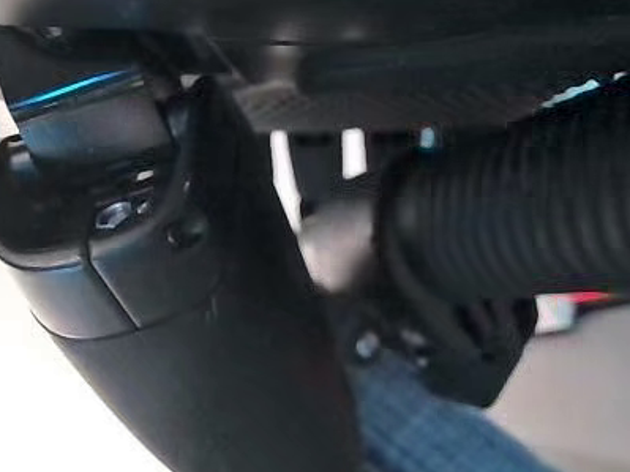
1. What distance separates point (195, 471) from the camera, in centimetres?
7.8 centimetres
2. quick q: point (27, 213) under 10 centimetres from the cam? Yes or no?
Yes
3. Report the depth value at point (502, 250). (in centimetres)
6.9 centimetres
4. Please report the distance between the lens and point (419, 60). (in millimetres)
56 millimetres
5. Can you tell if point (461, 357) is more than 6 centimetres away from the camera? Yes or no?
Yes
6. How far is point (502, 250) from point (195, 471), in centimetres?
6.1 centimetres
